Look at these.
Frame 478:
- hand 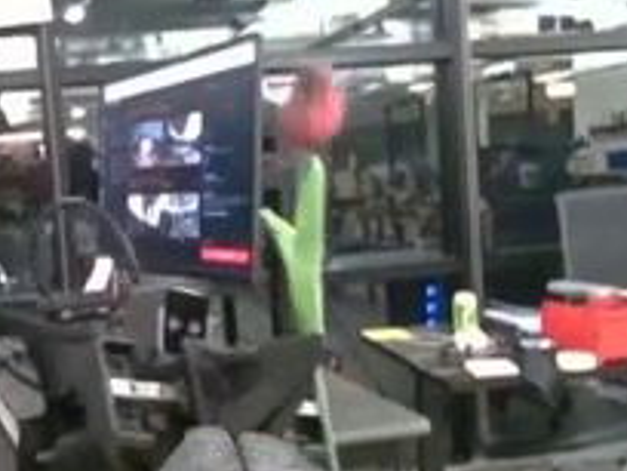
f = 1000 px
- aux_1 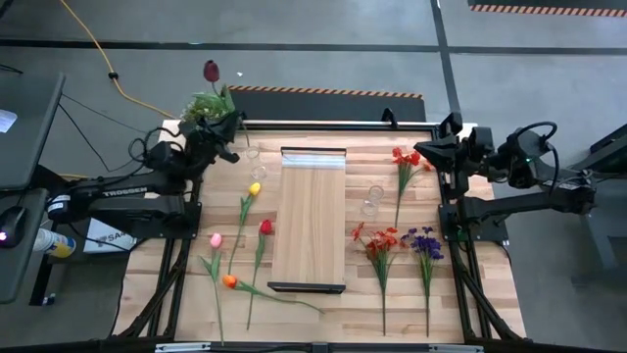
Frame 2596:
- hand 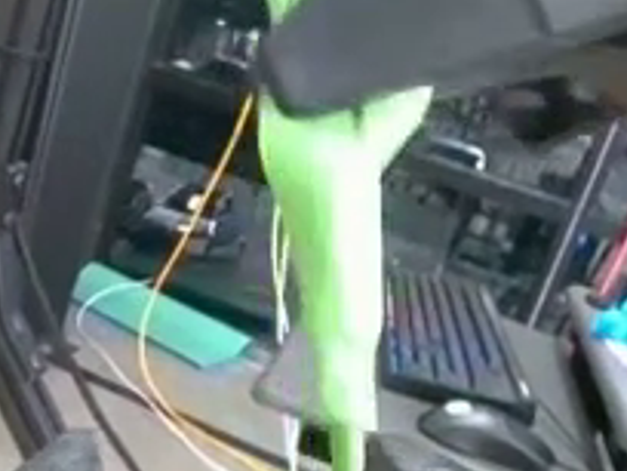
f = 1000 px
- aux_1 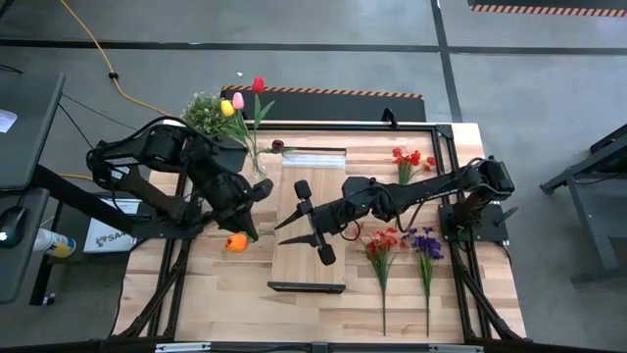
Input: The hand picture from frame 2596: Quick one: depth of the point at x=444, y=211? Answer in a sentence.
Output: The camera is 3.5 m from the point at x=444, y=211.
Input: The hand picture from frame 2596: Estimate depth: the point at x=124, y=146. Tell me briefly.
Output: Close to 3.3 m.
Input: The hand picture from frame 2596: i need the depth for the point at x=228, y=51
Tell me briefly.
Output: Estimated at 3.5 m.
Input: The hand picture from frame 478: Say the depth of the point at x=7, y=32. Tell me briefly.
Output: 3.5 m or so.
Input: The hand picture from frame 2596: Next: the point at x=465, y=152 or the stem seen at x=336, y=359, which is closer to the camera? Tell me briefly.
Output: the stem seen at x=336, y=359
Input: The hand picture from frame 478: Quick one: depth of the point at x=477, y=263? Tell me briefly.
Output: Maybe 3.8 m.
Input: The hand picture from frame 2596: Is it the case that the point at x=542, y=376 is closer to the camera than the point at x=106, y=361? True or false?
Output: true
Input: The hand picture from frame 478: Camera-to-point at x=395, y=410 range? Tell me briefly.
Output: Somewhere near 1.4 m.
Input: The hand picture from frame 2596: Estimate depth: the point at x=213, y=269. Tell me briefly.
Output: Maybe 3.7 m.
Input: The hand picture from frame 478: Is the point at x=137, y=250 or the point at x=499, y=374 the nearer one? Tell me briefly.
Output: The point at x=137, y=250, I think.
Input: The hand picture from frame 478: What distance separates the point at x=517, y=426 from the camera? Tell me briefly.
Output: About 4.2 m.
